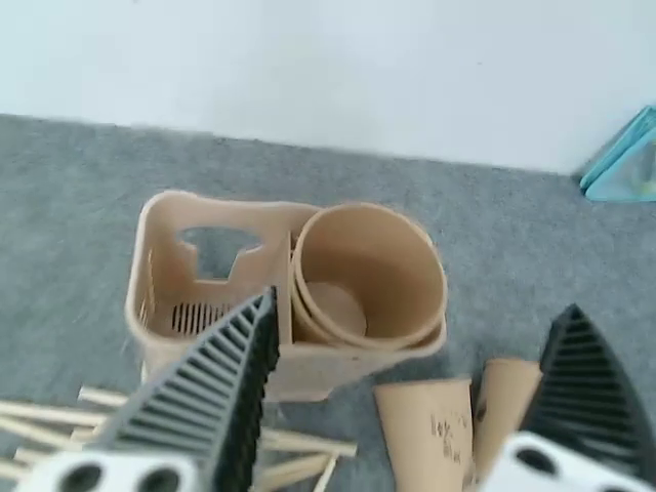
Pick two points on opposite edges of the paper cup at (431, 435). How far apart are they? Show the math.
True span ≈ 5.3 cm
Endpoints: (385, 438), (470, 434)
Span in pixels = √((470 − 385)² + (438 − 434)²) = 85 px
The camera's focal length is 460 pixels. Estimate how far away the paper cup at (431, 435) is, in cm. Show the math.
Depth = focal length × true span / span in pixels = 460 × 5.3 / 85 = 28.7 cm
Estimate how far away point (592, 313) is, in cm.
44.3
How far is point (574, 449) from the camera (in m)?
0.078
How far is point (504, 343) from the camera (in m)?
0.398
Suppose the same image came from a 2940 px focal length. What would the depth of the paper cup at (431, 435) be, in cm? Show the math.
Depth = focal length × true span / span in pixels = 2940 × 5.3 / 85 = 183.3 cm
